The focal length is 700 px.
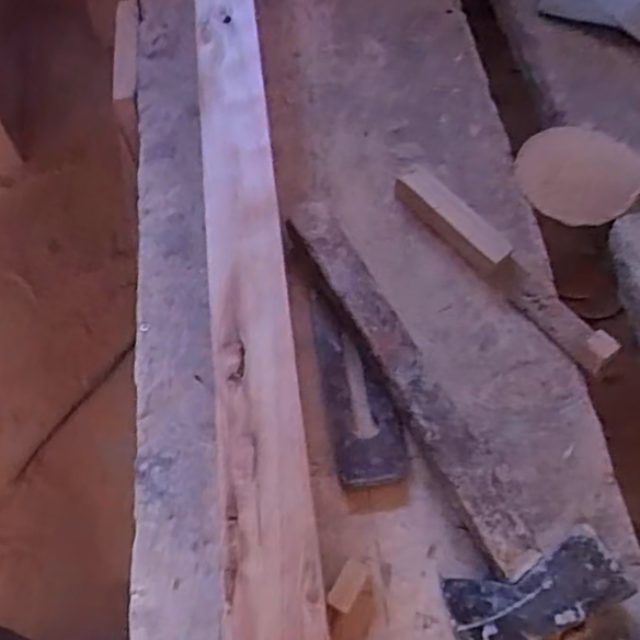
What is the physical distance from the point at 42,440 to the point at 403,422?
3.021 ft

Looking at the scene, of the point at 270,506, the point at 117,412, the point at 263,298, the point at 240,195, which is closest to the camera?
the point at 270,506

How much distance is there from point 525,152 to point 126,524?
2.787 ft

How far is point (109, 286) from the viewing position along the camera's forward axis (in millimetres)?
1367

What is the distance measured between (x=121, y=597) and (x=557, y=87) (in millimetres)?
937

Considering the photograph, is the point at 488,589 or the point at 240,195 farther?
the point at 240,195

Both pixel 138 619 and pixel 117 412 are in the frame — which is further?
pixel 117 412

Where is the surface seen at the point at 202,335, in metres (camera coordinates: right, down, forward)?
(-0.086, 0.012, 0.502)

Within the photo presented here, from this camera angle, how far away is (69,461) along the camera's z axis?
1.151 meters

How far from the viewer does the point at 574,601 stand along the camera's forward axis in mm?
367

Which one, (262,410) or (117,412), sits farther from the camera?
(117,412)

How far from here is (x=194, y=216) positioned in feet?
1.856

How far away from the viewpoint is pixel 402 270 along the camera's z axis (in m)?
0.525

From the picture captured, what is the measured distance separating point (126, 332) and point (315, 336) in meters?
0.879

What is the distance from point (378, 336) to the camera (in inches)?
18.18

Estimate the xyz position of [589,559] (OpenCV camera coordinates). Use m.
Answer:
(0.143, 0.127, 0.374)

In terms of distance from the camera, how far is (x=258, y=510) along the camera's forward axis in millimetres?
376

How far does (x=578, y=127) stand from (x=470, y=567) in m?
0.363

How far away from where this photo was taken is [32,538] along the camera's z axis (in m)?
1.105

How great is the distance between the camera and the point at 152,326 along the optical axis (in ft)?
1.665

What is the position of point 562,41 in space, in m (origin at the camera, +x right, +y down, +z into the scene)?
(0.212, -0.244, 0.624)

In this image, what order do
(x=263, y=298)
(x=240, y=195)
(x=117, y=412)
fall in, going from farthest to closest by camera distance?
(x=117, y=412)
(x=240, y=195)
(x=263, y=298)

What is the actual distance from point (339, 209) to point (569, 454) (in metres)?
0.246
